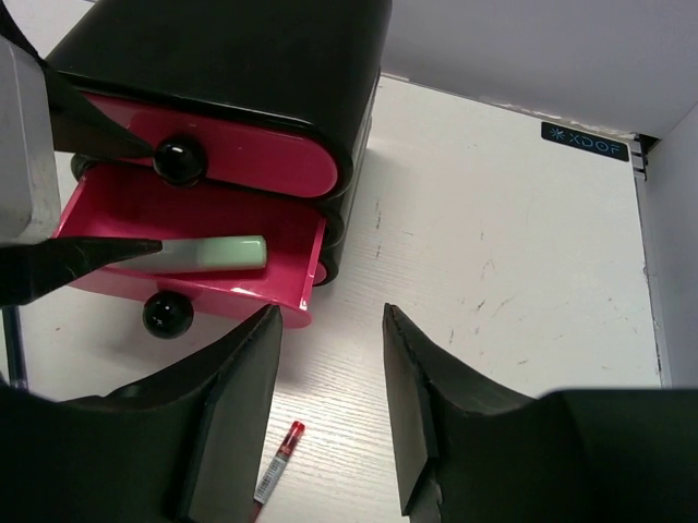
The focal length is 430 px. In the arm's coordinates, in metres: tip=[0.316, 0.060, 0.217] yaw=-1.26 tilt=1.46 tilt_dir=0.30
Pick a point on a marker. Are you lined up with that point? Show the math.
Marker: at (226, 253)
Spot straight below the gripper: (316, 436)
Error right in the picture ≈ -0.067 m
Error up in the picture ≈ 0.097 m
Picture right, in the arm's axes = (cos(yaw), sin(yaw)) = (cos(-1.26), sin(-1.26)) = (0.306, -0.952)
Picture up, in the arm's axes = (-sin(yaw), cos(yaw)) = (0.952, 0.306)
Move = error right × picture right + error up × picture up = -0.067 × (0.306, -0.952) + 0.097 × (0.952, 0.306) = (0.072, 0.093) m
New position = tip + move = (0.316, 0.060) + (0.072, 0.093) = (0.388, 0.153) m
Length of the move = √(0.072² + 0.093²) = 0.118 m
Lined up (within 0.02 m)? 0.118 ≥ 0.02, so no
